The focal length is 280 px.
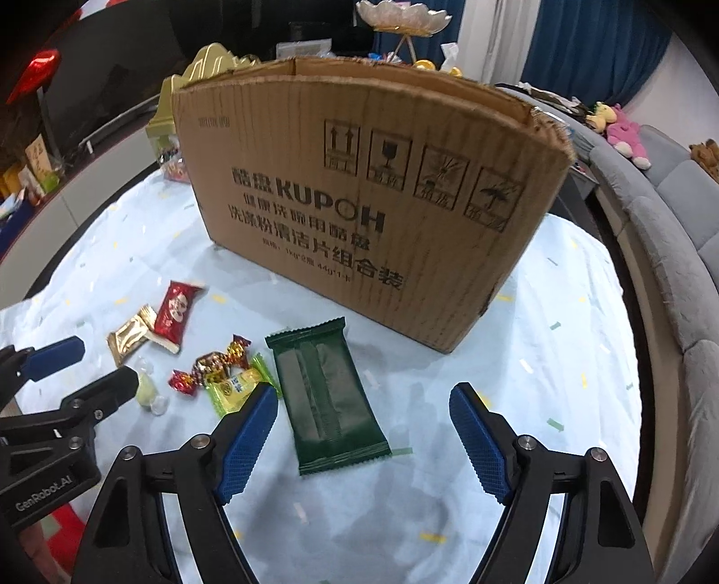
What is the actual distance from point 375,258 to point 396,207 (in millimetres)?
37

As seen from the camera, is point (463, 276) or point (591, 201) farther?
point (591, 201)

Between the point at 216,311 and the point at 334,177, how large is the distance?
0.139 m

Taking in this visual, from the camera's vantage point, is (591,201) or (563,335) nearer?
(563,335)

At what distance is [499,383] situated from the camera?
0.568ft

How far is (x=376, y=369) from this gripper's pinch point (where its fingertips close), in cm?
4.7

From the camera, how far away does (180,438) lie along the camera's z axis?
0.136 metres

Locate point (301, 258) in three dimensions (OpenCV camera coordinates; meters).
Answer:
(-0.041, -0.033, 0.177)

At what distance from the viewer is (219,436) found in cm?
7.5

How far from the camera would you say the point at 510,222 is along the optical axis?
0.090 m

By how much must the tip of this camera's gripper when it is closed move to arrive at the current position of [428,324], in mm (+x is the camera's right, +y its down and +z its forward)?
(38, -27, 34)

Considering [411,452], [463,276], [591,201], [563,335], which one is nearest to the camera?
[463,276]

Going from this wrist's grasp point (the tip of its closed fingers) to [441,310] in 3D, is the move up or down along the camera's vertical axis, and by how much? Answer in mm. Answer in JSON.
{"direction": "up", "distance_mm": 36}

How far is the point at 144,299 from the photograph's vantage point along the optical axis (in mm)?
191

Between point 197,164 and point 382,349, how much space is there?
0.608 ft

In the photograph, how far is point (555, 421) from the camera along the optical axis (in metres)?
0.156

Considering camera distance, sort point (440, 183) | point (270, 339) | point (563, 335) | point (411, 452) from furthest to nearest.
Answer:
point (563, 335) > point (270, 339) > point (411, 452) > point (440, 183)

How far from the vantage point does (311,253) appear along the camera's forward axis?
0.167 m

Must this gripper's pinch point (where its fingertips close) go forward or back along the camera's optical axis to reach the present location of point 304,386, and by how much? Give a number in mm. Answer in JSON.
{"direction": "forward", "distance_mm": 28}

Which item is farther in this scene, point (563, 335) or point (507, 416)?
point (563, 335)

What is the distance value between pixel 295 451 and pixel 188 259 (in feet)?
0.634

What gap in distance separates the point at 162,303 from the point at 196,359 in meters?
0.064

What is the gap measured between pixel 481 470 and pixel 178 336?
20.3 centimetres

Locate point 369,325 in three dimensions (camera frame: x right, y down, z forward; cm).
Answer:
(0.4, 1.1, 19.3)

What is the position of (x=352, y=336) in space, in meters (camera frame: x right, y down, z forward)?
(-0.008, 0.019, 0.187)

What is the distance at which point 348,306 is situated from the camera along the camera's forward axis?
0.634 feet

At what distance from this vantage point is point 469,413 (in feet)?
0.306
